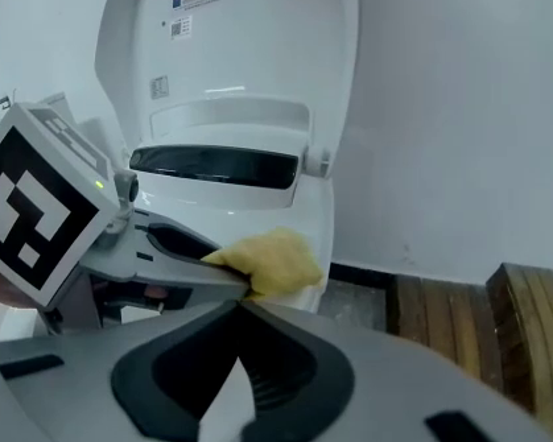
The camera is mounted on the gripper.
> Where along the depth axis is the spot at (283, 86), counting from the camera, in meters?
0.24 m
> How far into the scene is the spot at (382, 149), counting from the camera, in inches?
16 in
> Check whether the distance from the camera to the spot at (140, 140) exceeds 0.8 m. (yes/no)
no
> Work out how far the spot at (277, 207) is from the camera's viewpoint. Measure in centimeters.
23 cm
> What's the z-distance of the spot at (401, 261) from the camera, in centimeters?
57 cm
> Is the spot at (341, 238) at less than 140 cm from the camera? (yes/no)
yes
